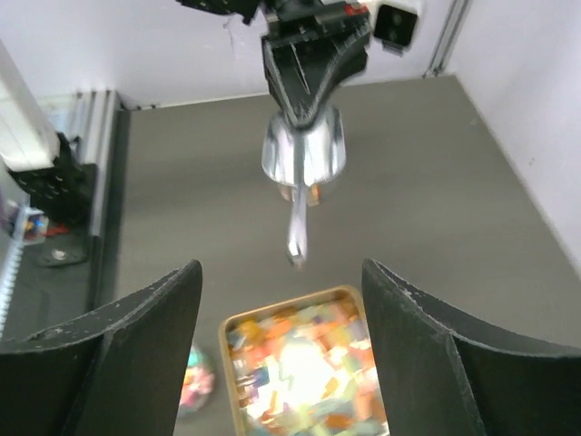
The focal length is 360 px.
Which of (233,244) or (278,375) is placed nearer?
(278,375)

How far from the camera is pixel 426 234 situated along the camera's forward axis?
576mm

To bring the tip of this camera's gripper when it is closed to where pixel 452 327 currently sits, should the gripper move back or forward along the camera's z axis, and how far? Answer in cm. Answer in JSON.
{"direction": "back", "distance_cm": 6.8}

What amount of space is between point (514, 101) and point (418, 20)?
1.370ft

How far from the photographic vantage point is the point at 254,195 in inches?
24.25

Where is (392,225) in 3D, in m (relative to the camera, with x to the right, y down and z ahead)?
(0.168, 0.008, 0.585)

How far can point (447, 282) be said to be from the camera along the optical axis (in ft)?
1.750

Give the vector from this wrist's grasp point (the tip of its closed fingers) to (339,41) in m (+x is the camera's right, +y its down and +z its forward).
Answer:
(0.049, -0.183, 0.172)

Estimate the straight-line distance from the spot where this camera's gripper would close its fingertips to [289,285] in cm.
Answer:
39.0

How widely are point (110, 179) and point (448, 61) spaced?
0.771 meters

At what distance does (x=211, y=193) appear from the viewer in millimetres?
618

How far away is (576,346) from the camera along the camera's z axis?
0.486 metres

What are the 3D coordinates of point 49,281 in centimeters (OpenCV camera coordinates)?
(-36.3, 9.0, 53.0)

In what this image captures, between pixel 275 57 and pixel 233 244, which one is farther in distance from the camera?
pixel 233 244

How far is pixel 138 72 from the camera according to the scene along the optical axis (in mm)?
745

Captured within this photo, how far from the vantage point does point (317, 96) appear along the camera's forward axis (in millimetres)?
302

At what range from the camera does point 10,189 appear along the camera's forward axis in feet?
2.045

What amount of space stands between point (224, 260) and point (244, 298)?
2.77 inches

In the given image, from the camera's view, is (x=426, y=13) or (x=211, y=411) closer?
(x=211, y=411)

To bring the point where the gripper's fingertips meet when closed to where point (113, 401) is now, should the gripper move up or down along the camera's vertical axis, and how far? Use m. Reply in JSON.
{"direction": "down", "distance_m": 0.018}

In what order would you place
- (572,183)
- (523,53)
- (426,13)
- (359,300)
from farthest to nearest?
(426,13)
(523,53)
(572,183)
(359,300)

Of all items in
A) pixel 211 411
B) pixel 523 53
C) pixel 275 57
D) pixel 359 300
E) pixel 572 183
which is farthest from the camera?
pixel 523 53

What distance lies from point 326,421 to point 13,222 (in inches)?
22.93

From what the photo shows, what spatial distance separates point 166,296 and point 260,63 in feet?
2.504

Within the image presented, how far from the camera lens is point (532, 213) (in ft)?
1.957

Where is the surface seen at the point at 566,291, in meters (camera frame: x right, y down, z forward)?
(0.413, 0.105, 0.527)

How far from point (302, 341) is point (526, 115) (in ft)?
1.772
